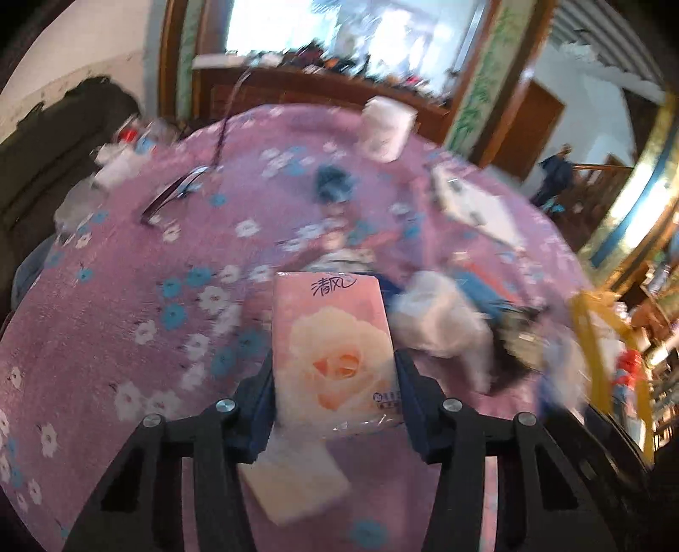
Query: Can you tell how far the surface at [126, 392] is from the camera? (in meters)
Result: I'd estimate 0.120 meters.
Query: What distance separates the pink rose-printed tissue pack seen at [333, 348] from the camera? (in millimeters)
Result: 105 millimeters or so.
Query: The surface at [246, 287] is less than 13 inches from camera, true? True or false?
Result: true
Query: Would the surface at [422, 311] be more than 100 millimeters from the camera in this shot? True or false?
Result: true
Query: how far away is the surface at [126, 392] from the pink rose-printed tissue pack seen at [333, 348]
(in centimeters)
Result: It's about 14.8 centimeters.
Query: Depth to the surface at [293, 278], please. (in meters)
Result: About 0.124 meters.
